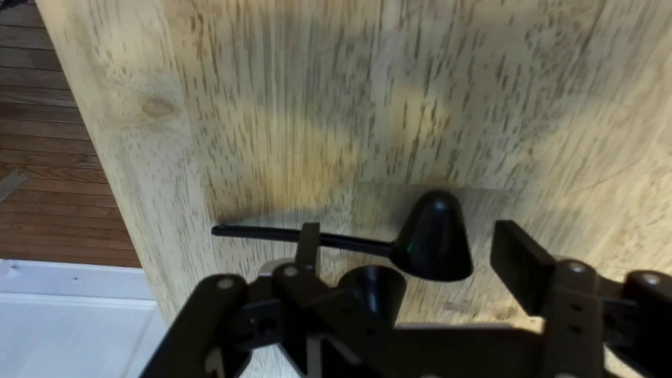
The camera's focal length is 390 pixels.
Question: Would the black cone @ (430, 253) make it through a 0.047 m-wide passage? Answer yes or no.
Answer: Yes

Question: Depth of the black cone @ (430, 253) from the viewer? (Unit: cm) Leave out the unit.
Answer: 15.6

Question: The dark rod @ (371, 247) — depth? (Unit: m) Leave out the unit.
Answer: 0.167

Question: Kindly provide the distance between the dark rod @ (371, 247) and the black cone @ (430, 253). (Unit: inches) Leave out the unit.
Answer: 1.0

